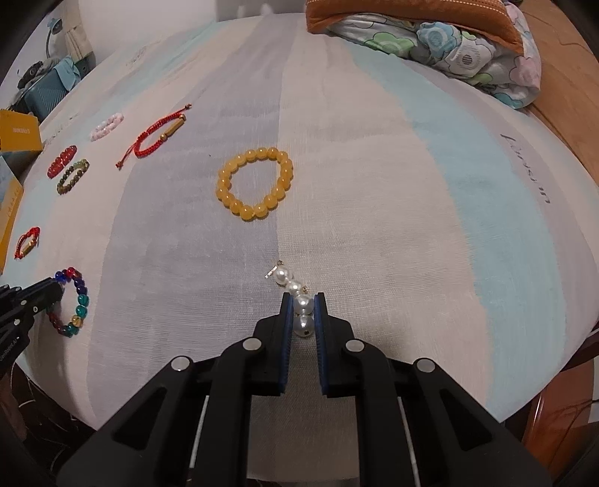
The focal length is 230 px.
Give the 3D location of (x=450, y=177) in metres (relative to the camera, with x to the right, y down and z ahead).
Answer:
(0.138, -0.064, 0.183)

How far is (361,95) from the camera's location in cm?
25.8

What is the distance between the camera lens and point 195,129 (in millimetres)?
207

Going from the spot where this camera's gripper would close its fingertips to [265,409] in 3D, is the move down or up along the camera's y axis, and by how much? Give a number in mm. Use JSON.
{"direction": "down", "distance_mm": 54}

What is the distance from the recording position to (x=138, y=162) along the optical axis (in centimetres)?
18.3

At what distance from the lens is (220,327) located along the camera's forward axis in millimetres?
123

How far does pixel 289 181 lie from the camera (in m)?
0.172

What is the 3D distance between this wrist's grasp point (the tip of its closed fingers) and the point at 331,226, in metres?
0.058

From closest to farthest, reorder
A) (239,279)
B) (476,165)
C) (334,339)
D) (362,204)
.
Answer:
(334,339) → (239,279) → (362,204) → (476,165)

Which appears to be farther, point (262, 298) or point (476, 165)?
point (476, 165)

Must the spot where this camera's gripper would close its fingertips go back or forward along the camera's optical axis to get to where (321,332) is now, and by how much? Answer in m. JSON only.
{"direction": "back", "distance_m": 0.042}

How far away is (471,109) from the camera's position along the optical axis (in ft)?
0.939

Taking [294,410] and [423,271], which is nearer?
[294,410]

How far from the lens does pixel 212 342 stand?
0.118m

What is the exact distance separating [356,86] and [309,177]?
21.8cm

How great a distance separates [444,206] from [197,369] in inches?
7.82

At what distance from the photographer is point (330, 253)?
147 millimetres

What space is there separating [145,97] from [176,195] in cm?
32.0

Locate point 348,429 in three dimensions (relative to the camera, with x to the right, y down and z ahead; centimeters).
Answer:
(2.4, 10.3, 9.7)

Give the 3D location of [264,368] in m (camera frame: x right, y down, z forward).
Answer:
(-0.013, 0.040, 0.066)

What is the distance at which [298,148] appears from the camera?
19.2 cm

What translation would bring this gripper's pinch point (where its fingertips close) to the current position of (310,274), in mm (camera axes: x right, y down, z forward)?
(2, -18, 11)

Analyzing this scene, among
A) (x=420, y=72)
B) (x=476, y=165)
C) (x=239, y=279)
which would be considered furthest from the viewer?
(x=420, y=72)

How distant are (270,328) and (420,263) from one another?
110 millimetres

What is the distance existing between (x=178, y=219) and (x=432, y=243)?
19.0cm

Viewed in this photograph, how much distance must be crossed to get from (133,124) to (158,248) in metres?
0.235

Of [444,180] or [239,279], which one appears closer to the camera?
[239,279]
